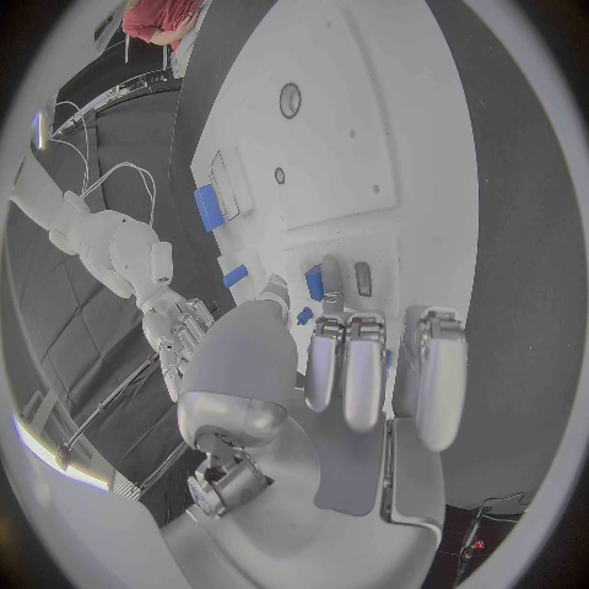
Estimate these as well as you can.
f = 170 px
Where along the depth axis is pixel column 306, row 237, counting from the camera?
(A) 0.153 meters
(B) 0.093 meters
A
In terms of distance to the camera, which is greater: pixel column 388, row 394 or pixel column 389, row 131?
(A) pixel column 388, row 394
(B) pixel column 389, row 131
A
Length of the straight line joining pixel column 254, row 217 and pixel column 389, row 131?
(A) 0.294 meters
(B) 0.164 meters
B
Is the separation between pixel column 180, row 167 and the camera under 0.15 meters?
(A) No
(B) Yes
A
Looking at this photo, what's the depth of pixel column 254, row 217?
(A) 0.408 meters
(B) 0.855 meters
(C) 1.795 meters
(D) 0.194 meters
D
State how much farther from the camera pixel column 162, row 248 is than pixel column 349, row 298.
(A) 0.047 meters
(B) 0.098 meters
A
